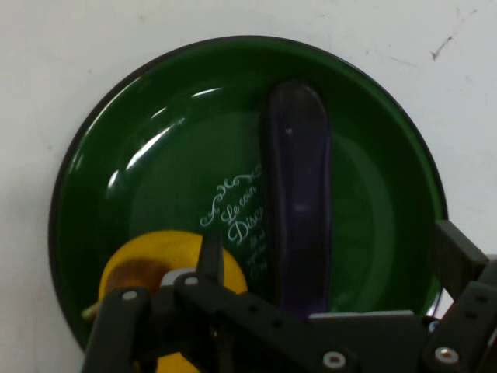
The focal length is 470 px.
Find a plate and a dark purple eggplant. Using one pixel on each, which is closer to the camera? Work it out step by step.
Plate: pixel (163, 155), depth ≈ 30.0 cm
Dark purple eggplant: pixel (298, 195), depth ≈ 26.2 cm
Compare the depths: 26.2 < 30.0
Closer: dark purple eggplant
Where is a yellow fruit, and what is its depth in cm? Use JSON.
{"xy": [148, 268], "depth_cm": 20.7}
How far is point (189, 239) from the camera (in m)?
0.244
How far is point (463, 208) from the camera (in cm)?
30.1
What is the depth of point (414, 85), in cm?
32.0
